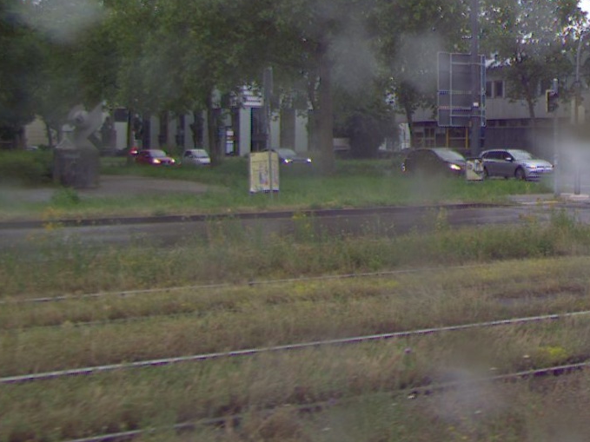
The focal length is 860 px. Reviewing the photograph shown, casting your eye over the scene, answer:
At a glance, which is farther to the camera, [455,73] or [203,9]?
[203,9]

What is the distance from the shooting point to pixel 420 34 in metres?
35.6

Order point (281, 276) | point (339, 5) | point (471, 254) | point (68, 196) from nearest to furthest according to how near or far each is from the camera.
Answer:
point (281, 276) → point (471, 254) → point (68, 196) → point (339, 5)

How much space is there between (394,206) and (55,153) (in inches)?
809

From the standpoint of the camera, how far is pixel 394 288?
8.26m

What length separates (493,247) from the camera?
440 inches

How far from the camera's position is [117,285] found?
9.26 m

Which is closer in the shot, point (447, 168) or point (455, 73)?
point (455, 73)

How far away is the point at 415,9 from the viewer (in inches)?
1270

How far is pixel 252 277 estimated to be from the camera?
9379 mm

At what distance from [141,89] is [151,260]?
130 feet

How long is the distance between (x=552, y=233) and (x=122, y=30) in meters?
37.3

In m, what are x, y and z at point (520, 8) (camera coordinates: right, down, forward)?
(15.41, -14.12, 56.85)

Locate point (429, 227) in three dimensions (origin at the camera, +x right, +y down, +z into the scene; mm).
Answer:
(1889, 117, 12019)

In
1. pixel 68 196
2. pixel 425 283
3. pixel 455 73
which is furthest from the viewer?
pixel 455 73

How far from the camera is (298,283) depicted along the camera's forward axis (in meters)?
8.86

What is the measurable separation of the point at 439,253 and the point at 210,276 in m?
2.86

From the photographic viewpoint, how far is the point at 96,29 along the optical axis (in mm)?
53877

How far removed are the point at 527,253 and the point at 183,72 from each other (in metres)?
31.0

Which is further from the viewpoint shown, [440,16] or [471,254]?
[440,16]

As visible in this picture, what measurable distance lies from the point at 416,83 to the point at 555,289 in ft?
221

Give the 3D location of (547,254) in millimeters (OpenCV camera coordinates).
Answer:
(3085, 426, 10222)

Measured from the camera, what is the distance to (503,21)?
5553 centimetres
